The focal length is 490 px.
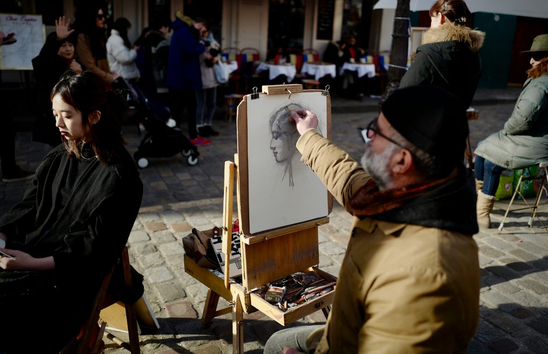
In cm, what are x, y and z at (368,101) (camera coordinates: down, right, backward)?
(-194, 242, -1259)

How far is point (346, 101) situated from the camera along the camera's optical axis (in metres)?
12.4

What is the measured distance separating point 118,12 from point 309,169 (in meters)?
9.55

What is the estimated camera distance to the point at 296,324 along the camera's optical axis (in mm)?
3134

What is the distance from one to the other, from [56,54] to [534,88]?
4.43 metres

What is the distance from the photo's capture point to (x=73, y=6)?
10.3 meters

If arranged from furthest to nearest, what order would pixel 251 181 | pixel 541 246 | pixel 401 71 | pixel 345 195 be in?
1. pixel 401 71
2. pixel 541 246
3. pixel 251 181
4. pixel 345 195

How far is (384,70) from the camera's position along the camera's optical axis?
1330 centimetres

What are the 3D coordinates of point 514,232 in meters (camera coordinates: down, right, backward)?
(0.54, 2.34, -4.79)

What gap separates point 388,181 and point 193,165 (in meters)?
5.11

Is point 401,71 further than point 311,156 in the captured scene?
Yes

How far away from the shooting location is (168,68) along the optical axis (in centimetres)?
711

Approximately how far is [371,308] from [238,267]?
4.46 feet

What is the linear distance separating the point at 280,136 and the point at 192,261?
91 centimetres

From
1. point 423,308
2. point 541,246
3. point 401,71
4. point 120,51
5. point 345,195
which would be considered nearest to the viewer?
point 423,308

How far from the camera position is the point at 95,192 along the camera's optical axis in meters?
2.31

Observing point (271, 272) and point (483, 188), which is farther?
point (483, 188)

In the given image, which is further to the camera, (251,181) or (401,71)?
(401,71)

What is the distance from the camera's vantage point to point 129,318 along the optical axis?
2554mm

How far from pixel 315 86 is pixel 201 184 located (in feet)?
20.9

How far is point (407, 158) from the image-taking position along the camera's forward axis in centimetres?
148

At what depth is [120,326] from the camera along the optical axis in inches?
111

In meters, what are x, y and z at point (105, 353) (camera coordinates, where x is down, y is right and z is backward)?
(0.99, -0.94, -2.75)
